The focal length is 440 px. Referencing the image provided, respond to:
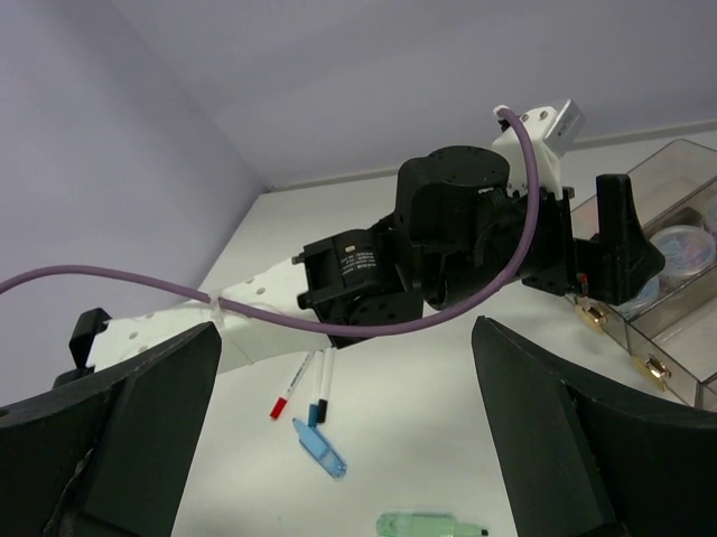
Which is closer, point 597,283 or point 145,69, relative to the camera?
point 597,283

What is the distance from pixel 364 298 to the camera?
301mm

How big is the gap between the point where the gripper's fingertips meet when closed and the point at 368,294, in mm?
153

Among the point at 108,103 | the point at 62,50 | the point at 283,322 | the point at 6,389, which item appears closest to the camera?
the point at 283,322

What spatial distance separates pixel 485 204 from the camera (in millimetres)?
277

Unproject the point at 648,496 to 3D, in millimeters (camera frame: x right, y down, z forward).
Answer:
(40, 31, 60)

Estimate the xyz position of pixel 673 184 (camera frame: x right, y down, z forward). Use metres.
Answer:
(0.401, -0.113, 0.561)

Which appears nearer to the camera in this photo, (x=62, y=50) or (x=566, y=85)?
(x=566, y=85)

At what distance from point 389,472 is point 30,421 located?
491 mm

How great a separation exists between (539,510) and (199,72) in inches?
39.68

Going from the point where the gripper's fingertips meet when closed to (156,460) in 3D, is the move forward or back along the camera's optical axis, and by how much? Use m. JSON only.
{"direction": "back", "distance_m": 0.046}

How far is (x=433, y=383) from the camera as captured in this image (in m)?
0.55

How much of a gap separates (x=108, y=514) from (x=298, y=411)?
22.07 inches

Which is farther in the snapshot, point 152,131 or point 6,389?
point 152,131

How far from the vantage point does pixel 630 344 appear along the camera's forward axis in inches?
17.21

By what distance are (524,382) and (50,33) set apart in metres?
0.97

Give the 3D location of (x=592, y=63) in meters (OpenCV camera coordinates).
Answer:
(0.330, -0.298, 0.624)

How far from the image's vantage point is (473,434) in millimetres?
489

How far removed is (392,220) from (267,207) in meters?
0.77

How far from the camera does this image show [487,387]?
5.24 inches

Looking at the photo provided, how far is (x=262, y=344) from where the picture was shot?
33.3 centimetres

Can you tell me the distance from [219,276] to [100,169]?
303 mm

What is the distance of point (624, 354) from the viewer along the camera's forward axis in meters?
0.47

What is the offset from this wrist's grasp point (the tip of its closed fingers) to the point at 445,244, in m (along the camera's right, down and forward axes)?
(0.061, -0.037, 0.145)

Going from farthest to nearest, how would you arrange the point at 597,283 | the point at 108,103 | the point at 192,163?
1. the point at 192,163
2. the point at 108,103
3. the point at 597,283

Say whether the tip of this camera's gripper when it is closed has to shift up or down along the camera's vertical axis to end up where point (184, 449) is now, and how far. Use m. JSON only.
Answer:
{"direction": "down", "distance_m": 0.029}

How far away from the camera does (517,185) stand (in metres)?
0.33
